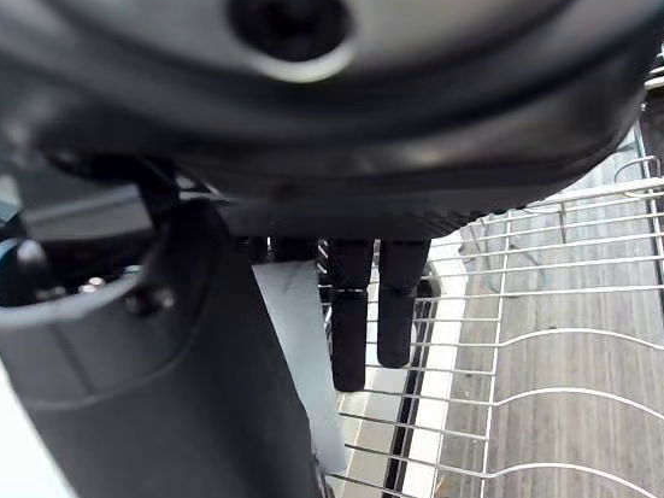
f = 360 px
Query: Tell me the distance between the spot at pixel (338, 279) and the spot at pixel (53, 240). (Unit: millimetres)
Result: That's roughly 100 millimetres.
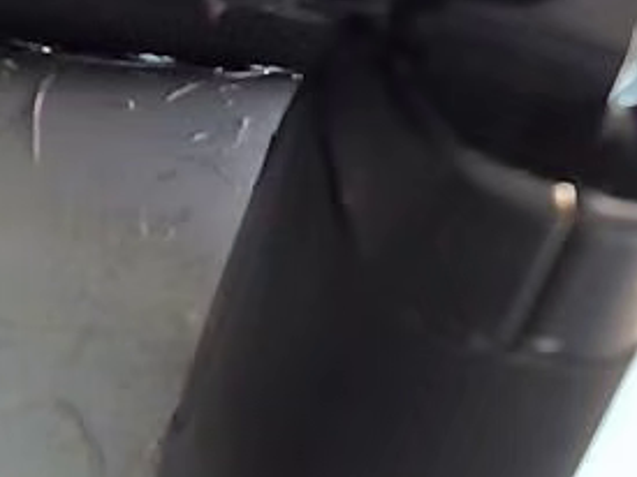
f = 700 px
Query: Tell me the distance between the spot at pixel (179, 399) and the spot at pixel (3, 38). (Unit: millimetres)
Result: That's roughly 44 millimetres.
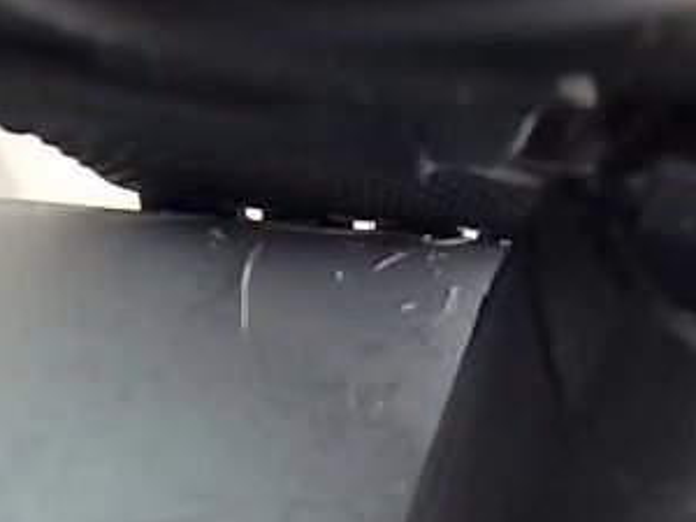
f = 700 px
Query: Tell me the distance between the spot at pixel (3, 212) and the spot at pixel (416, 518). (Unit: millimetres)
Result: That's roughly 62 millimetres.
